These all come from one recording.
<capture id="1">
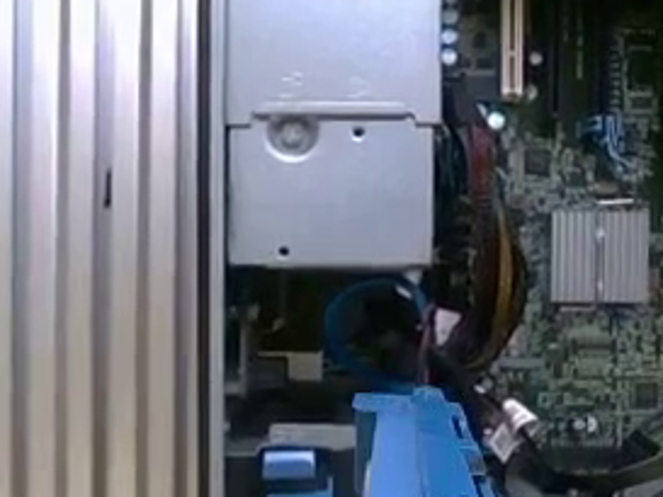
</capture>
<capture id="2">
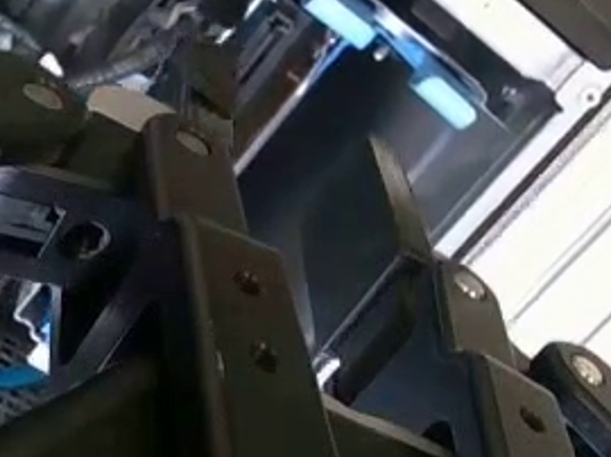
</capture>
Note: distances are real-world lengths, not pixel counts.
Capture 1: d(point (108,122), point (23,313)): 4.0 inches
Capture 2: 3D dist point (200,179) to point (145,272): 0.7 inches
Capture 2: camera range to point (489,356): 4.3 inches
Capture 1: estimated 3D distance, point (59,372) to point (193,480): 3.3 inches
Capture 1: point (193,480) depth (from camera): 17.8 inches
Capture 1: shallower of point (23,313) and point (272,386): Point (272,386)
